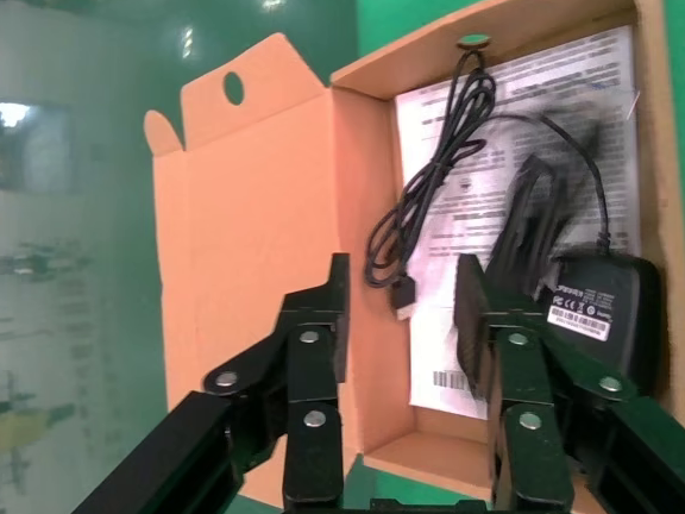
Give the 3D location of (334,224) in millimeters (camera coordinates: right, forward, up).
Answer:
(-4, 309, 19)

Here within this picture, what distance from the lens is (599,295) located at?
0.214m

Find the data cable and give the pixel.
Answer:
(431, 185)

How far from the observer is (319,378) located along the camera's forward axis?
0.345 feet

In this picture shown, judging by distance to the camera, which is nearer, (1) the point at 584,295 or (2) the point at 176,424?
(2) the point at 176,424

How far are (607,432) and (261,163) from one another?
0.303 meters

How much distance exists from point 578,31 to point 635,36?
0.026 meters

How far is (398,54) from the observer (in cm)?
26.4

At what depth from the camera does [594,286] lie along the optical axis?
21.7 cm

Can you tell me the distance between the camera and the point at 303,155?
0.328 metres

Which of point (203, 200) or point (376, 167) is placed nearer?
point (376, 167)

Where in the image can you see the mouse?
[601,317]

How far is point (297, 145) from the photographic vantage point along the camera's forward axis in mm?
333

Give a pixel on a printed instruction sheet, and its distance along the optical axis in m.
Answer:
(550, 87), 0.244 m

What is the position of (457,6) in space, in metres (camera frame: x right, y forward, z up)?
(0.063, 0.280, 0.137)

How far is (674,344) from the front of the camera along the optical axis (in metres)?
0.208

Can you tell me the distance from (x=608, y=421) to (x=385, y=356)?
0.222 meters

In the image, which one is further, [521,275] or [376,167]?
[376,167]

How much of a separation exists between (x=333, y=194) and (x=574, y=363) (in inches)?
8.44

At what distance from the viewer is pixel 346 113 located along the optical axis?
0.311 m
